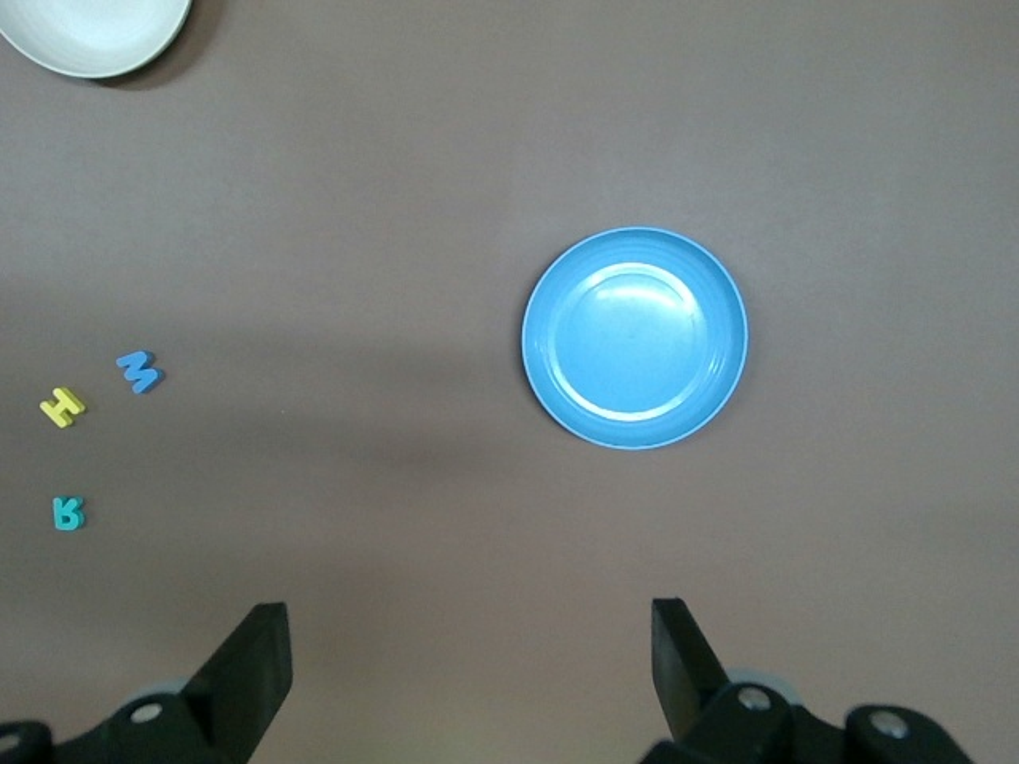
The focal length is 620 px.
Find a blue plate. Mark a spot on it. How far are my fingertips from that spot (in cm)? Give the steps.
Where the fingertips would meet: at (472, 608), depth ≈ 16.4 cm
Blue plate: at (634, 319), depth ≈ 55.6 cm
Forward = object depth − fingertip depth = 55.6 − 16.4 = 39.2 cm
Right of the fingertips ≈ 12.0 cm
Down from the fingertips ≈ -11.9 cm
Distance = √(forward² + right² + down²) = √(39.2² + 12.0² + (-11.9)²) = 42.7 cm
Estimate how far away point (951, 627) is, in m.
0.59
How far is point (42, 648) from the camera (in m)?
0.66
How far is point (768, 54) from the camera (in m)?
0.52
